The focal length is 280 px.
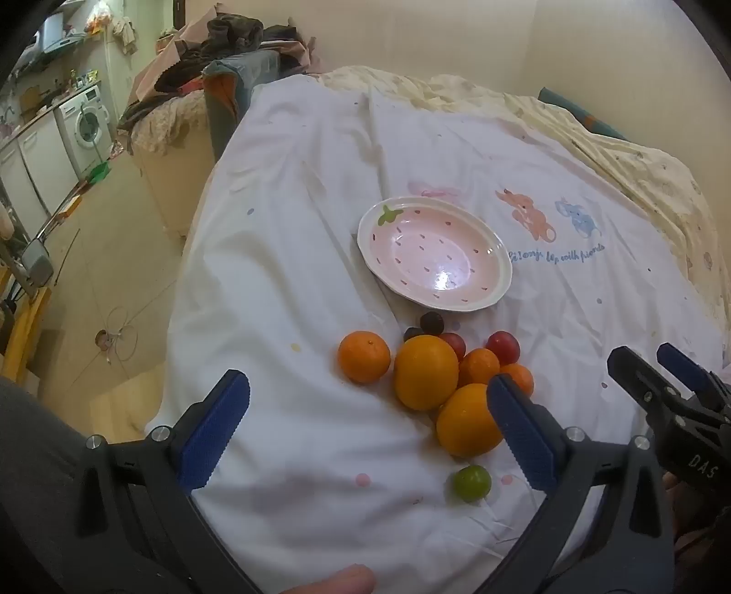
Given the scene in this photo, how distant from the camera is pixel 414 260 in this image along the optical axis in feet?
1.13

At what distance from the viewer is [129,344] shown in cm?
68.7

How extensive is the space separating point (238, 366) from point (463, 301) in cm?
23.7

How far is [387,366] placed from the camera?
228 mm

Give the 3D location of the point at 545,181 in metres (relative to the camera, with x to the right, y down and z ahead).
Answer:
(0.423, -0.266, 0.532)

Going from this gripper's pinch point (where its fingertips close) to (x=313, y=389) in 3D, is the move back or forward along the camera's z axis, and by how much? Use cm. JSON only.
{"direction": "forward", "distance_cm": 7.9}

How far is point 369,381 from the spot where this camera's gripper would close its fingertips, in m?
0.10

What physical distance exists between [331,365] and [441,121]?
0.74 metres

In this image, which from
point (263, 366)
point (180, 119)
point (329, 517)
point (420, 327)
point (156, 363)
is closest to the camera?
point (329, 517)

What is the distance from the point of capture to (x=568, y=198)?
1.643ft

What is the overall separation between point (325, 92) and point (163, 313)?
33.95 inches

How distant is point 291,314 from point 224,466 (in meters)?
0.15

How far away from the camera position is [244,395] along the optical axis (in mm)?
99

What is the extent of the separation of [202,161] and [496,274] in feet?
2.59

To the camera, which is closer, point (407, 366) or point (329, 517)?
point (329, 517)

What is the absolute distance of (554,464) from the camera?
53 mm

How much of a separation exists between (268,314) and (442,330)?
168 mm

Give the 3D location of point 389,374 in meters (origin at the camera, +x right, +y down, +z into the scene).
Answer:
(0.020, 0.070, 0.238)

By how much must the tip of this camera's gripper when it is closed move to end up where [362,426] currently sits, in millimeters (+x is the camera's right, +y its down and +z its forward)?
(-4, 68, 70)

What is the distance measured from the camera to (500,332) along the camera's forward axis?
270 mm

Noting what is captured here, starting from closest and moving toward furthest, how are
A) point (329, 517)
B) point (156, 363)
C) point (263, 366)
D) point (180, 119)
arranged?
1. point (329, 517)
2. point (263, 366)
3. point (180, 119)
4. point (156, 363)

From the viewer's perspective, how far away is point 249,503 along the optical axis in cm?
14.4

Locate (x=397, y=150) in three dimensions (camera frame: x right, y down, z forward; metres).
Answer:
(0.059, -0.280, 0.499)

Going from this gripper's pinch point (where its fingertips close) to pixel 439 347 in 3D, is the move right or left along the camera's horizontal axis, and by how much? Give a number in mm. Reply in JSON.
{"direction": "right", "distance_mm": 58}

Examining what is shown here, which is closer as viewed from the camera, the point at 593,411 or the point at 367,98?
the point at 593,411

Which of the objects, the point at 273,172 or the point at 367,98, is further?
the point at 367,98

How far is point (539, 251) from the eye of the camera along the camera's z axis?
0.37 metres
